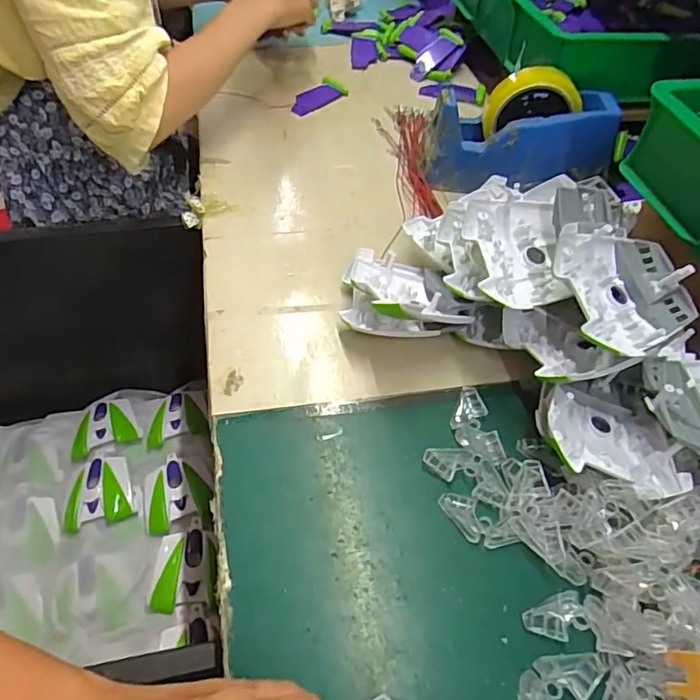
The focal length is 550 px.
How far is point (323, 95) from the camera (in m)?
0.740
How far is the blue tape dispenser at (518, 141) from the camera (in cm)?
60.2
